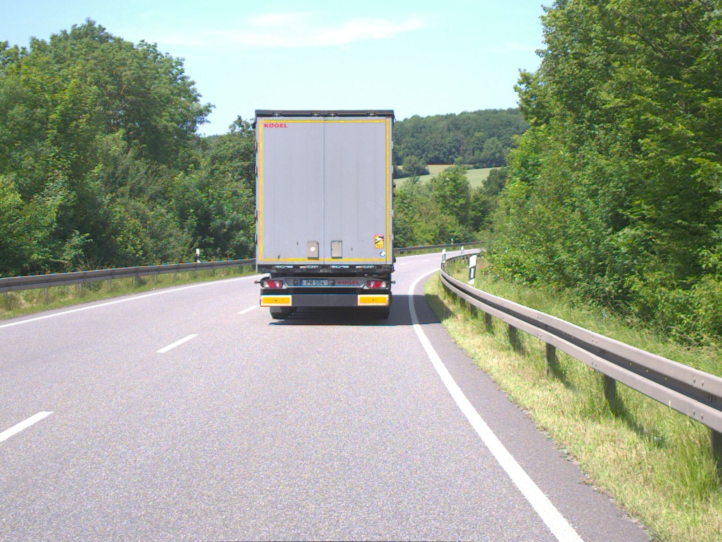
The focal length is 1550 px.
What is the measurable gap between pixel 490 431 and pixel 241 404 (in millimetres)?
2948

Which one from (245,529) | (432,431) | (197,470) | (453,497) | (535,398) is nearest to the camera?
(245,529)

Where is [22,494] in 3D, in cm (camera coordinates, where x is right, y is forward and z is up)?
(-205, 930, -134)

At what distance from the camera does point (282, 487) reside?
9660 mm

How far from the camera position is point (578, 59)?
1368 inches

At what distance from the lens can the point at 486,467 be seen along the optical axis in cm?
1050

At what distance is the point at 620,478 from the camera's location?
382 inches

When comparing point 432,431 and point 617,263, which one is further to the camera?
point 617,263

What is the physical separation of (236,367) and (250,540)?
36.0 ft

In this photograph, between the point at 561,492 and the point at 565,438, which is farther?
the point at 565,438

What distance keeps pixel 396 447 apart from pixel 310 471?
4.66 feet

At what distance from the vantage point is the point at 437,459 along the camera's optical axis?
10990mm

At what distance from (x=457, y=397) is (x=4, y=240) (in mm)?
30538

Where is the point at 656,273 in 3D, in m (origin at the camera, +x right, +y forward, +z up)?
(5.76, 30.21, -0.05)

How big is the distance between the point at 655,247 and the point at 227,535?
2288 cm

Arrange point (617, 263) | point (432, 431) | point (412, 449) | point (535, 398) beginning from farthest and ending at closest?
point (617, 263) → point (535, 398) → point (432, 431) → point (412, 449)

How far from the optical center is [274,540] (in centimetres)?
800

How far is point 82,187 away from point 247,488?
47855 millimetres

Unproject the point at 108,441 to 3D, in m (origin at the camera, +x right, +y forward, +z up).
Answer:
(-1.93, 11.81, -1.30)

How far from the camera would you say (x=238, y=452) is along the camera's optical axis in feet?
37.2

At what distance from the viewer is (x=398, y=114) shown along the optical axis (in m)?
27.5

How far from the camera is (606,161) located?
32.3 metres

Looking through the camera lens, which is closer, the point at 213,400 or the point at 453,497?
the point at 453,497
